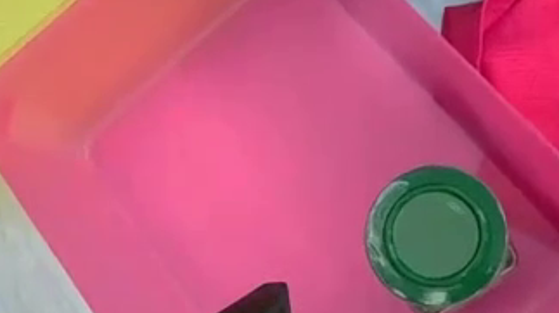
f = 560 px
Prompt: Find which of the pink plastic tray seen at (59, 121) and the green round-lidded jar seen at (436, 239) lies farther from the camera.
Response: The pink plastic tray, it's more distant.

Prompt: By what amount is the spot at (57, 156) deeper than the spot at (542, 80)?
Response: 9.2 centimeters.

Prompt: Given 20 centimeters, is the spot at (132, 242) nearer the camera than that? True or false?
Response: false

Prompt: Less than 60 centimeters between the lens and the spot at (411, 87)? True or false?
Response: true

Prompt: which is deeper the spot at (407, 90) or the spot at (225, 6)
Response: The spot at (225, 6).

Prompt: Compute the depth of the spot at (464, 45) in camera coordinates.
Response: I'd say 26.1 centimeters.

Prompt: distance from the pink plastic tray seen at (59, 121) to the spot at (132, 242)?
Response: Somewhere around 7.9 centimeters.

